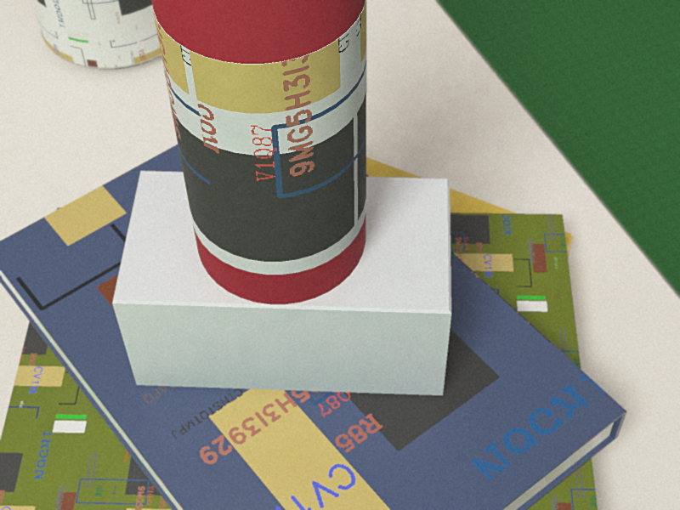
Q: Find the depth of the box seen at (297, 341).
A) 13.8 inches B) 8.5 inches
A: A
Q: Need the camera-distance difference: pixel (163, 123) minus pixel (679, 456).
A) 8.8 inches B) 4.2 inches C) 2.1 inches D) 18.2 inches
A: B
Q: Distance of pixel (101, 308) from the lens?
A) 9.6 inches B) 5.9 inches C) 15.6 inches
A: C
Q: What's the depth of pixel (178, 185) in this frame?
A) 14.5 inches B) 20.8 inches C) 30.0 inches
A: A
Q: From the camera, how far is pixel (677, 342)?
A) 25.4 inches B) 17.1 inches
A: B
